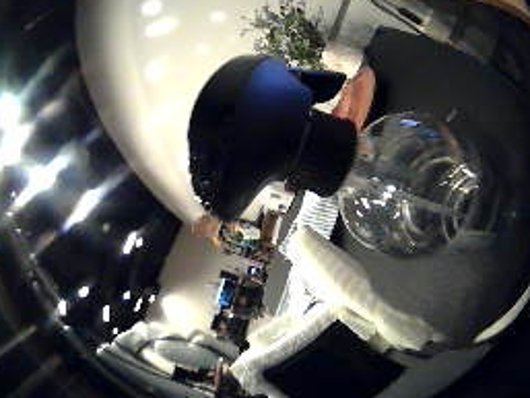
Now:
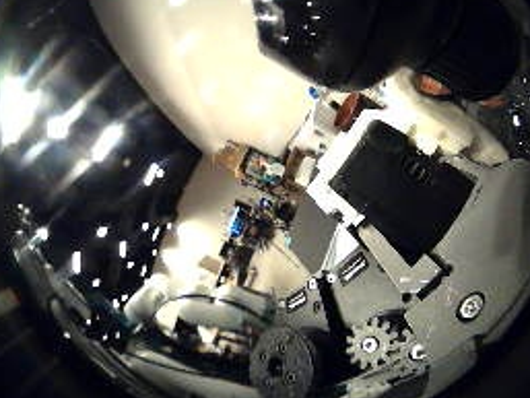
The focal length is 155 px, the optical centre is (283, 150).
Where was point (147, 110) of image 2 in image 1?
[125, 174]
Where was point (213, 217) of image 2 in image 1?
[197, 290]
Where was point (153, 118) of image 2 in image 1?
[131, 183]
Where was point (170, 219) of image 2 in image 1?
[152, 291]
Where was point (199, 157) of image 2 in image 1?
[178, 226]
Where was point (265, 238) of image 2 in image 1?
[257, 307]
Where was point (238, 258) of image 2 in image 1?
[231, 331]
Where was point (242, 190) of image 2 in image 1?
[226, 260]
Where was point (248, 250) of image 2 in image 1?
[241, 321]
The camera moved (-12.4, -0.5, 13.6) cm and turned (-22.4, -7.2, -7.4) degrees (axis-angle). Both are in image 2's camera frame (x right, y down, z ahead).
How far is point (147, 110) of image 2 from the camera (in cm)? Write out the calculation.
In image 1: (125, 174)
Lens distortion: too large to triangulate
Estimated depth ≈ 282.1 cm
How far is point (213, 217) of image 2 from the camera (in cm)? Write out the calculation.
In image 1: (197, 290)
Lens distortion: too large to triangulate
Estimated depth ≈ 511.4 cm
